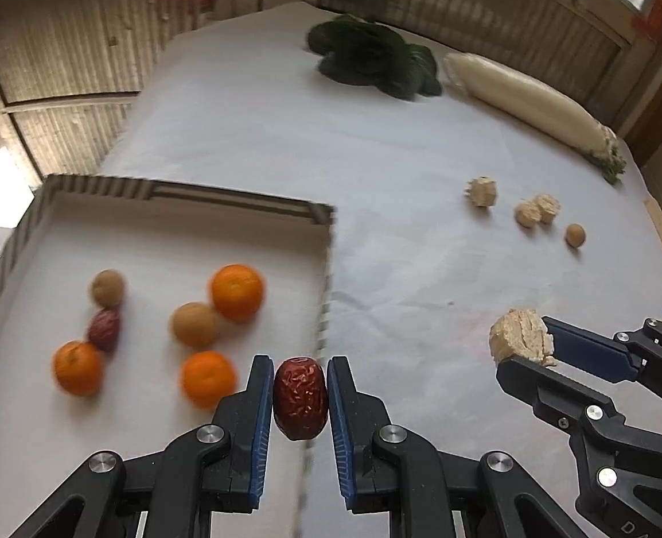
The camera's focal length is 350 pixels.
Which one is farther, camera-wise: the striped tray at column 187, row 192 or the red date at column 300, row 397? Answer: the striped tray
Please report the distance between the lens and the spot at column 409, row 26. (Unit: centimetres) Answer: approximately 51.9 centimetres
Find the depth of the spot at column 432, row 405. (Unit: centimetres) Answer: approximately 20.7 centimetres
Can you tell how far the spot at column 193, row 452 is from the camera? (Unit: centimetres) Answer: approximately 6.8 centimetres
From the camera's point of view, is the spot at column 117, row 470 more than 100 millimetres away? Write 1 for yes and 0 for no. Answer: 0
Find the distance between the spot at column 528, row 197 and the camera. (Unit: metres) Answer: approximately 0.340 metres
